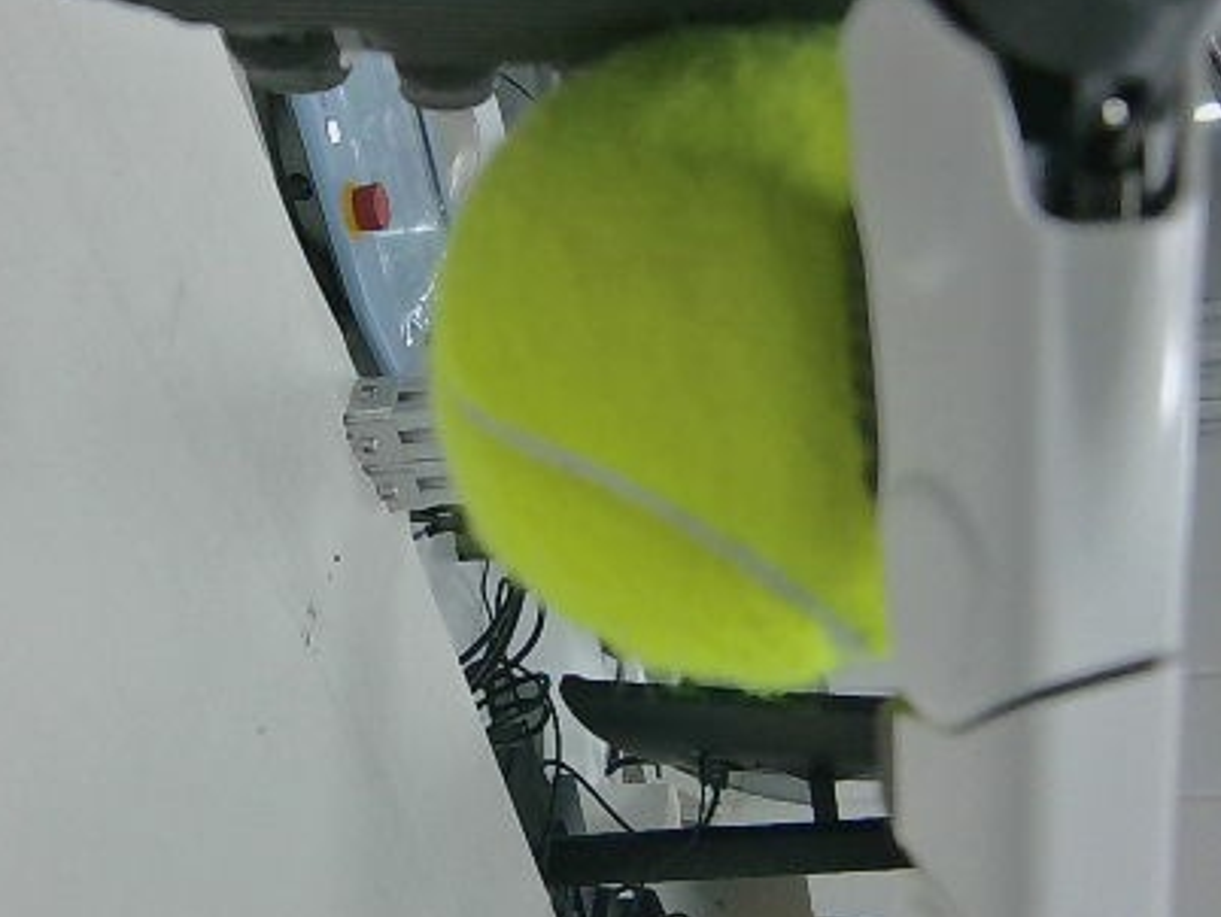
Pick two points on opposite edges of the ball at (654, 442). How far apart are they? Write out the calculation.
Physical size ≈ 5.1 cm
Opposite edges: (630, 50), (669, 674)
Apparent size = √((669 − 630)² + (674 − 50)²) = 625 px
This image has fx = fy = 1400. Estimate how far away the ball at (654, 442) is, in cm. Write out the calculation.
Distance = focal length × physical size ÷ apparent size = 1400 × 5.1 ÷ 625 = 11.4 cm
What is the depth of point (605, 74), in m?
0.108
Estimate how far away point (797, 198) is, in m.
0.100
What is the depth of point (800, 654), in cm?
11.5
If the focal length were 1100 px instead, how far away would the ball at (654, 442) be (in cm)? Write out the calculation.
Distance = focal length × physical size ÷ apparent size = 1100 × 5.1 ÷ 625 = 9.0 cm
